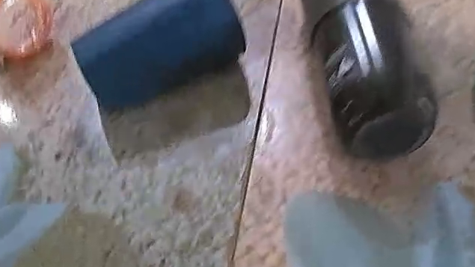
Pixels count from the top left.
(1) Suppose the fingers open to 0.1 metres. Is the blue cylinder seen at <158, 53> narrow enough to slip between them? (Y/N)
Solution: Y
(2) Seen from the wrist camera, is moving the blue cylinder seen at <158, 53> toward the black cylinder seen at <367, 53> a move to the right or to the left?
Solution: right
